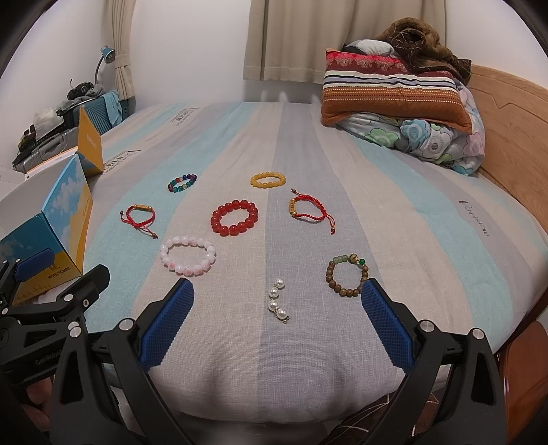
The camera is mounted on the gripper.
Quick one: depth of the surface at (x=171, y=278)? 22.4 centimetres
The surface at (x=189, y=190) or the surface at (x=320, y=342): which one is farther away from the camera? The surface at (x=189, y=190)
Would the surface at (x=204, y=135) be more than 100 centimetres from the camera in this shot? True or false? False
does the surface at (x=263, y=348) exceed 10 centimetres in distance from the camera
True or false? True
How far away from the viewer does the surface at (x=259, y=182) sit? 41.0 centimetres
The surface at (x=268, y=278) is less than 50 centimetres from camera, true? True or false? True
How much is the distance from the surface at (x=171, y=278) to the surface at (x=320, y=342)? 18.2 centimetres
